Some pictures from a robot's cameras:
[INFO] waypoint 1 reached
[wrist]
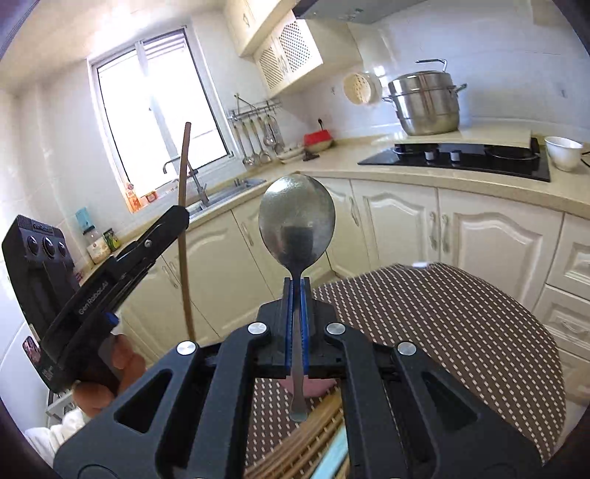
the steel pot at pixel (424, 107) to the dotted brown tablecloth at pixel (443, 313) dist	0.62 m.
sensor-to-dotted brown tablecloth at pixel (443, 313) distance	0.26 m.
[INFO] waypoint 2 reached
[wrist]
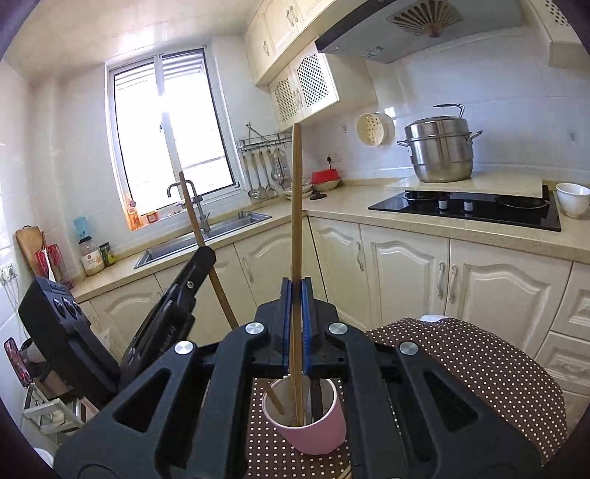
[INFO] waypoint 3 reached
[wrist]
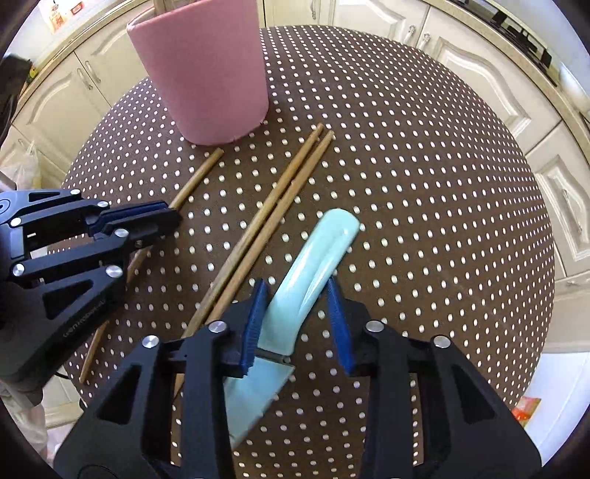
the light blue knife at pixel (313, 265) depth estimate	0.11 m.
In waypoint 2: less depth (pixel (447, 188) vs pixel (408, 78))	Pixel (447, 188).
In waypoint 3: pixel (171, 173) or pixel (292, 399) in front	Pixel (292, 399).
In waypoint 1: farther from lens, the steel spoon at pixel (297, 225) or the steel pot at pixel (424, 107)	The steel pot.
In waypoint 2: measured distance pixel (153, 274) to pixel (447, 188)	1.13 m.
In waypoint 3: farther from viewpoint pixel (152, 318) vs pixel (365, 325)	Pixel (152, 318).
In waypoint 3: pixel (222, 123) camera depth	0.13 m.
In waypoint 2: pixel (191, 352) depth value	0.06 m.
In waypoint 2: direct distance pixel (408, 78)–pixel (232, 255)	1.18 m.
